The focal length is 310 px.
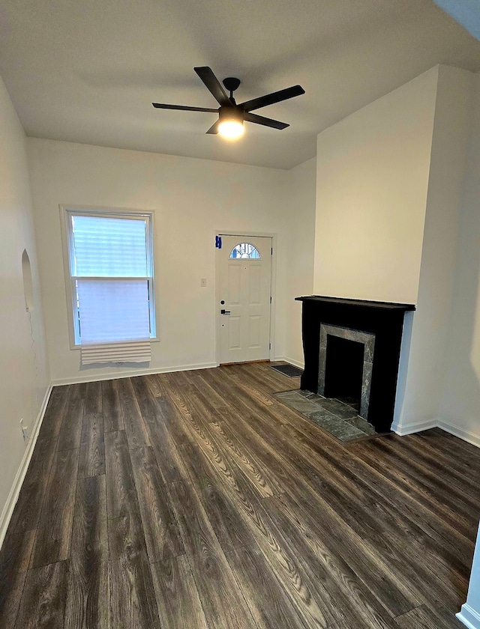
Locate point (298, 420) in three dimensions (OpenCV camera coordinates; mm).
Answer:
(592, 1067, 3162)

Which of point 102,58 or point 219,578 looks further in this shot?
point 102,58

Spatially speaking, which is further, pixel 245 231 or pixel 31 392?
pixel 245 231

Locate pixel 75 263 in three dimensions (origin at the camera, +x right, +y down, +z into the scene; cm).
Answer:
(-213, -66, 407)

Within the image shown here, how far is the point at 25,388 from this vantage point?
259 cm

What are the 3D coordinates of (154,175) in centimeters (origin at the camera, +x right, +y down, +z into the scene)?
(-117, -190, 429)

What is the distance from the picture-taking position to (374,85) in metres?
2.70

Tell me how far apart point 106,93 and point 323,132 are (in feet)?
7.46

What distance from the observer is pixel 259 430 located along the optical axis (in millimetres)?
2932

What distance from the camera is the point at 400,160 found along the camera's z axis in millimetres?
2760

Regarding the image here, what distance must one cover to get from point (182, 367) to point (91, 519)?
115 inches

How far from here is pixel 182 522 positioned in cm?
186

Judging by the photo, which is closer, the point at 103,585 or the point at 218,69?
the point at 103,585

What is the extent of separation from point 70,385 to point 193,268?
7.49ft

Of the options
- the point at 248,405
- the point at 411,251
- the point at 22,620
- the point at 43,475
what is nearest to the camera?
the point at 22,620

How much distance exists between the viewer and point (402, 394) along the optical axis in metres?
2.87

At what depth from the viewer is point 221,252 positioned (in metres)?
4.80

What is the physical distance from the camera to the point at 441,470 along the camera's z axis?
2361mm

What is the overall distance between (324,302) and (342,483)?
5.98ft

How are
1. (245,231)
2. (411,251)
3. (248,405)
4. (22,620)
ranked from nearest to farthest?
(22,620)
(411,251)
(248,405)
(245,231)

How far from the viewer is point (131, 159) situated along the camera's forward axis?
4160 millimetres

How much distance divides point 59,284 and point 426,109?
429cm

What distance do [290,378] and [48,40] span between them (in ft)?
13.5
